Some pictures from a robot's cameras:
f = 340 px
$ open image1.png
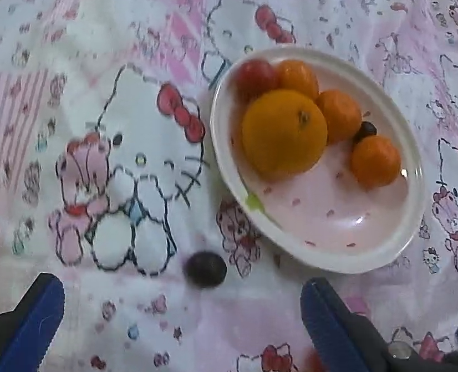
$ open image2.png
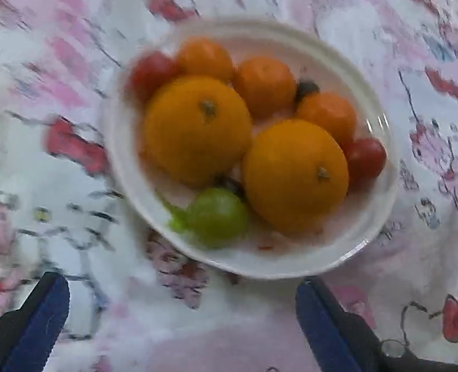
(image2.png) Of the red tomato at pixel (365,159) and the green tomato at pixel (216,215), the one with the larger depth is the red tomato.
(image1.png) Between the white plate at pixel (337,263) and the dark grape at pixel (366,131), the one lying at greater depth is the dark grape.
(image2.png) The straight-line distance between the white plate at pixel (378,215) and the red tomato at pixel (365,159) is 3.6 centimetres.
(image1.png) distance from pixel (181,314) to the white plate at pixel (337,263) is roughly 11.0 centimetres
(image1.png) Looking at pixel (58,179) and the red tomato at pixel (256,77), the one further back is the red tomato at pixel (256,77).
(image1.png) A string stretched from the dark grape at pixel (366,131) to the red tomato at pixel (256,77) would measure 11.4 centimetres.
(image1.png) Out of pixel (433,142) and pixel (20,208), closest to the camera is pixel (20,208).
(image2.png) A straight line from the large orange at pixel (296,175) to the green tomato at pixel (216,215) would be 4.6 centimetres long.
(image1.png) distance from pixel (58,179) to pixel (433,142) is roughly 35.0 centimetres
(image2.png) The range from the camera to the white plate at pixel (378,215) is 20.3 centimetres.
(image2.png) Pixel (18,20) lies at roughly 21.5 centimetres from the camera.
